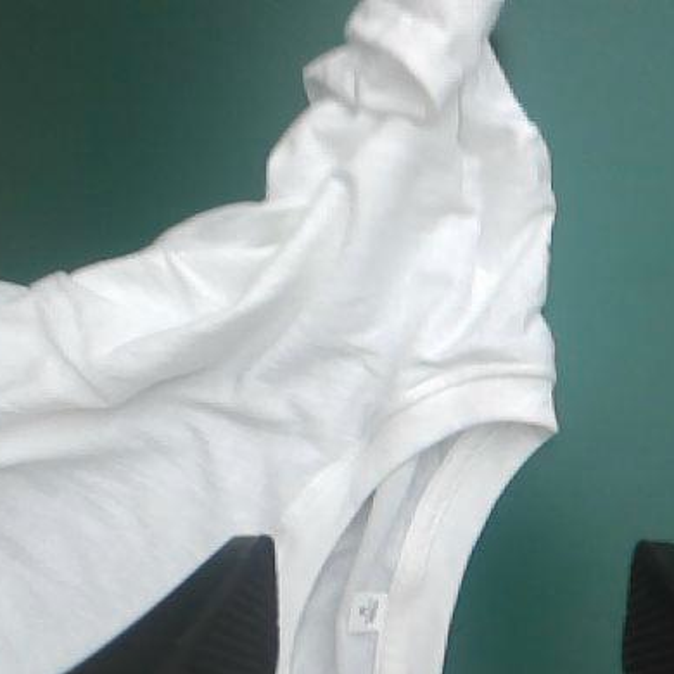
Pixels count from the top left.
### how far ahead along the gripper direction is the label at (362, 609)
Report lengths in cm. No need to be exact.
The label at (362, 609): 18 cm.

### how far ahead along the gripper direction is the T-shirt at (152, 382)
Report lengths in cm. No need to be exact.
The T-shirt at (152, 382): 22 cm.

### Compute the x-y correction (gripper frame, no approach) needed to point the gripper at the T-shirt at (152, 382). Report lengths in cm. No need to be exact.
Shift 12 cm to the left and 5 cm down.

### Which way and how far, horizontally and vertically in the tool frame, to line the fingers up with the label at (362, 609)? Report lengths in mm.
The sideways and vertical offset from the gripper's axis to the label at (362, 609) is 33 mm to the left and 132 mm down.

